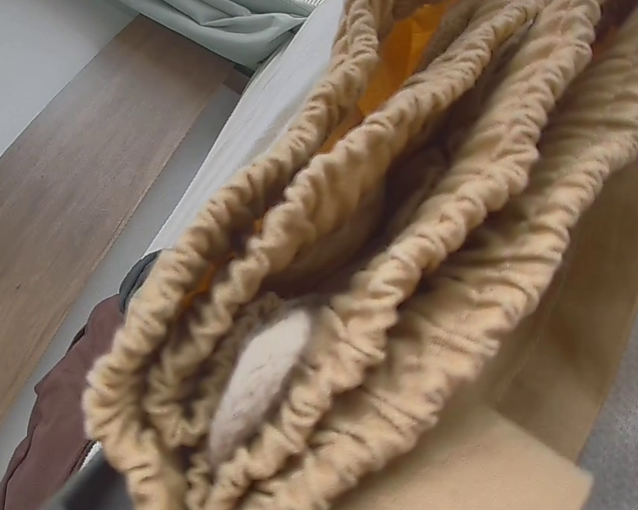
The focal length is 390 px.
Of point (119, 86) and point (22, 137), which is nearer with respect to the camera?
point (22, 137)

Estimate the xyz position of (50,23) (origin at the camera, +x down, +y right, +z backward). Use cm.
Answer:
(-72.8, -84.6, -90.9)

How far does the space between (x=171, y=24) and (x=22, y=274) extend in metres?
0.864

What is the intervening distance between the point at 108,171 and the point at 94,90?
27.0 centimetres

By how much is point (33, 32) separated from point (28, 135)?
0.404m

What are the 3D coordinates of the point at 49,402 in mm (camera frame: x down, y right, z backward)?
(208, -335, -424)

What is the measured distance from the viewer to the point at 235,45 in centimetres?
105.1

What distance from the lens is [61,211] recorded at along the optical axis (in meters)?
0.841

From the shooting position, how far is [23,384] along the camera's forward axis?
72.3cm

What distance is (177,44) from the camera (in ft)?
3.673

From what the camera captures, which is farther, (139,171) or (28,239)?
(139,171)

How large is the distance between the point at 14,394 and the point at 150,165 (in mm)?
689

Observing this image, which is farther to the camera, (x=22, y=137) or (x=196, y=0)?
(x=196, y=0)

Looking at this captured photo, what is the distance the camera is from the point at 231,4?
0.980 metres

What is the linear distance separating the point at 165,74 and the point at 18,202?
60.9 cm

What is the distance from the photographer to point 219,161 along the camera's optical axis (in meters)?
0.770

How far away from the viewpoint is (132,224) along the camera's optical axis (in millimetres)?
941

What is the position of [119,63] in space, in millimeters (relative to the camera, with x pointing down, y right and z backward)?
(-583, -606, -997)

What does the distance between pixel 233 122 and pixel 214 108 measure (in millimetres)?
254

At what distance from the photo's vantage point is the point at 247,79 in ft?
4.080

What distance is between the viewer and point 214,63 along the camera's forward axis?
3.882 feet
